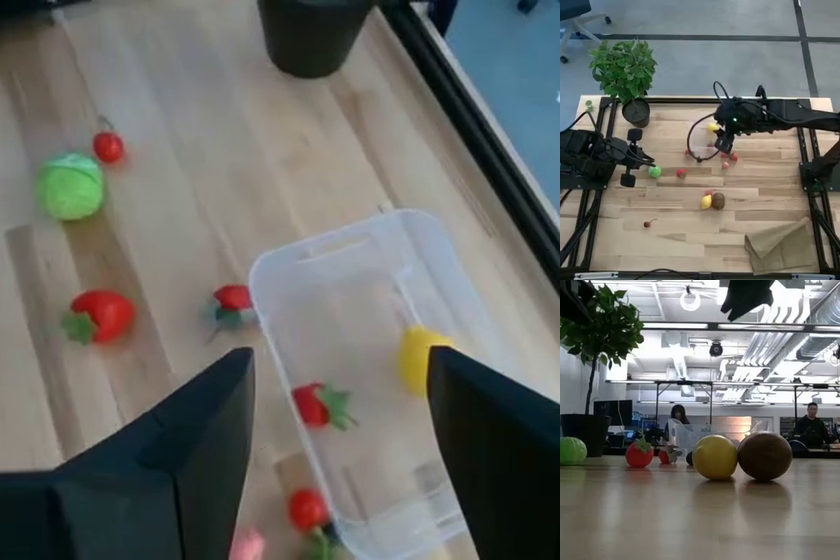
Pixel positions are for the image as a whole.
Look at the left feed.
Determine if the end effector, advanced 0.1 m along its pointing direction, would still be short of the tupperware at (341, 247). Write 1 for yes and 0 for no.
1
